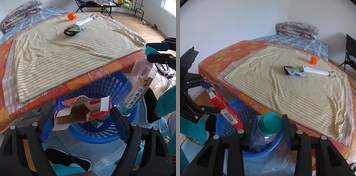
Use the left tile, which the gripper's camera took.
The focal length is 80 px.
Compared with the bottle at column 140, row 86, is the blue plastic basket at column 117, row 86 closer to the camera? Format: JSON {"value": false}
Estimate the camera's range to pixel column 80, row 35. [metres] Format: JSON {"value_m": 0.265}
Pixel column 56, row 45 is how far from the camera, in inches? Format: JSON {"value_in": 9.3}
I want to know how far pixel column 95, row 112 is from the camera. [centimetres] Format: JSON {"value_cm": 9.5}
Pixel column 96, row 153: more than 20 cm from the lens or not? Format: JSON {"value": true}
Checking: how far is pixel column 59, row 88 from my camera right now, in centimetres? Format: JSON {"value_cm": 18.2}
